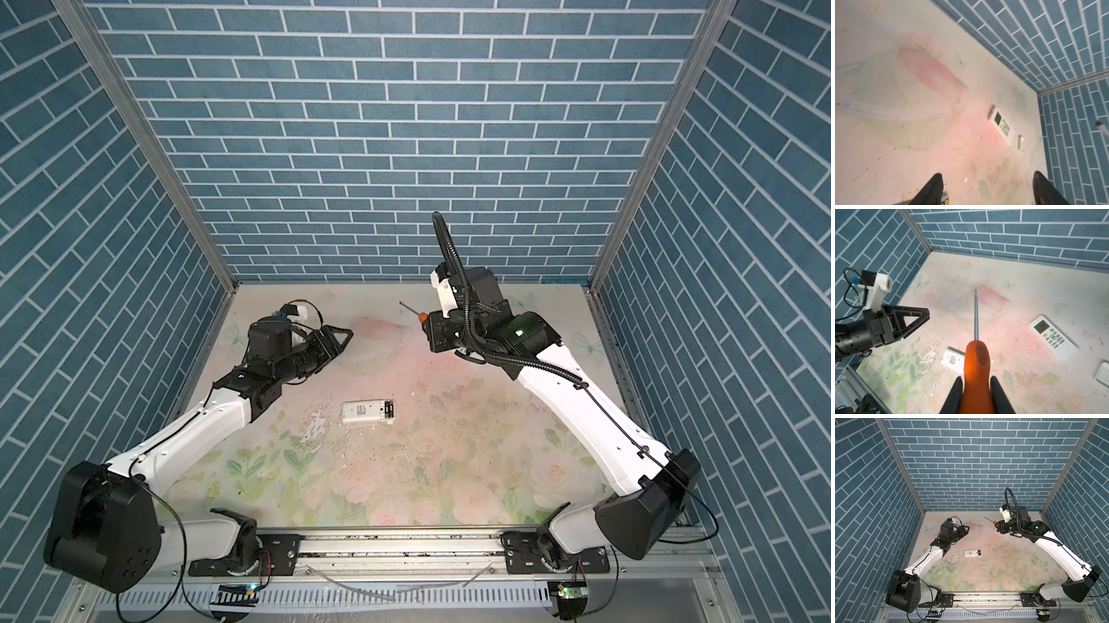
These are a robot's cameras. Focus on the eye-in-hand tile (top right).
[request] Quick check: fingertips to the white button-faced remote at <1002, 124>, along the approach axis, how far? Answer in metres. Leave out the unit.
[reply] 0.301
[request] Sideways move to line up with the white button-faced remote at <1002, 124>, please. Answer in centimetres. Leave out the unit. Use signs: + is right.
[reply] 5.7
